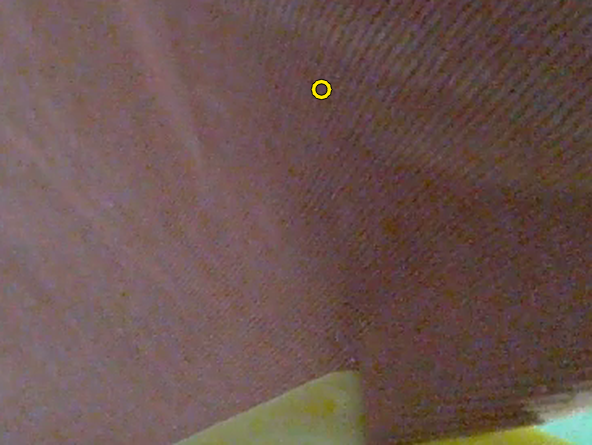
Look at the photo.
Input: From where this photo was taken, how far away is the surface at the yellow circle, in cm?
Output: Approx. 8.6 centimetres
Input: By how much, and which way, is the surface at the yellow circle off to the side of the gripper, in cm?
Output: Left: 0.7 centimetres
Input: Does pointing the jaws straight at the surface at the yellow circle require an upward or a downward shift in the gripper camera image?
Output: Up
